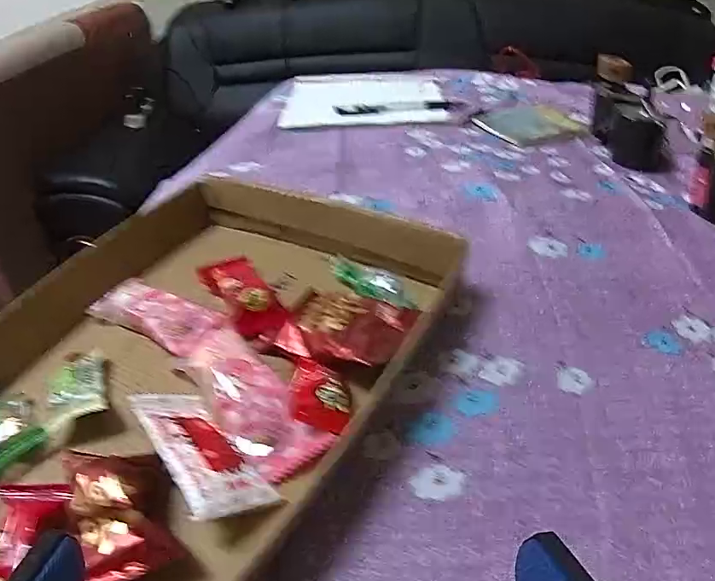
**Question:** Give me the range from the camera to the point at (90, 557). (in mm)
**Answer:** Roughly 160 millimeters.

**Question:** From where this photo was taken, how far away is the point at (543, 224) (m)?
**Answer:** Roughly 0.368 meters.

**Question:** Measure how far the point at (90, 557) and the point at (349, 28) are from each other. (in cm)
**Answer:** Roughly 151.7 centimeters.

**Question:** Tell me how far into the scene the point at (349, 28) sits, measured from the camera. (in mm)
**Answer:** Roughly 1400 millimeters.

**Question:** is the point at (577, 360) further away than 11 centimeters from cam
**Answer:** Yes.

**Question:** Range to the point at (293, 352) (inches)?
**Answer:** Roughly 10.0 inches.

